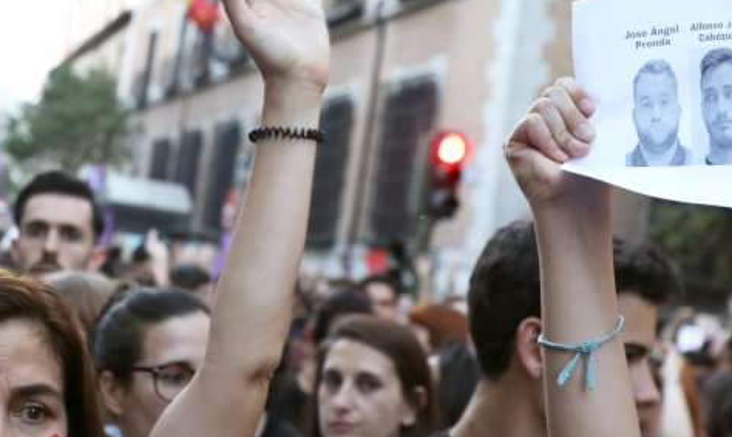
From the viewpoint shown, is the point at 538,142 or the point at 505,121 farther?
the point at 505,121

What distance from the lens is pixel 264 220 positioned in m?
1.90

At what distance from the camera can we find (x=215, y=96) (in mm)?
26634

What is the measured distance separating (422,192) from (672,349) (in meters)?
4.28

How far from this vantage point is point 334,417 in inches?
148

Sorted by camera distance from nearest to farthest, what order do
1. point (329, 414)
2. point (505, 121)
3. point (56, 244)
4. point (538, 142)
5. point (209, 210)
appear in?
1. point (538, 142)
2. point (329, 414)
3. point (56, 244)
4. point (505, 121)
5. point (209, 210)

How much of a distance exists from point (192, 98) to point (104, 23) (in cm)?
1777

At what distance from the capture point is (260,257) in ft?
6.21

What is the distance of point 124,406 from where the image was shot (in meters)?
3.02

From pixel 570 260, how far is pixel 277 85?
0.56 m

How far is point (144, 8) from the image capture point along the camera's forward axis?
116 feet

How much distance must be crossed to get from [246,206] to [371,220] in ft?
53.4

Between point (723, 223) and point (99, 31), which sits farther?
point (99, 31)

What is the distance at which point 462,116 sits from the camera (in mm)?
16204

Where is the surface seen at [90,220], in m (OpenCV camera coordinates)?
(-1.22, 0.01, 5.28)

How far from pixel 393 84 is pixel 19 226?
13230 mm

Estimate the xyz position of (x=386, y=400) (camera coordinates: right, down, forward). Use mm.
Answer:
(67, 585, 3839)

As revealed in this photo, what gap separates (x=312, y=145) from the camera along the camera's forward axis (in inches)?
76.5

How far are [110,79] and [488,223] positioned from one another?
1927 centimetres

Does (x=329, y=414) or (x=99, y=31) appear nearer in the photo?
(x=329, y=414)

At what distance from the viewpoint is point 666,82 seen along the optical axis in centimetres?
175

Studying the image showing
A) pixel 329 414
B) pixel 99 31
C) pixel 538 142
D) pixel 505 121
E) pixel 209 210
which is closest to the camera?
pixel 538 142

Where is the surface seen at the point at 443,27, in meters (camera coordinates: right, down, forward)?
(1.10, -2.72, 17.09)
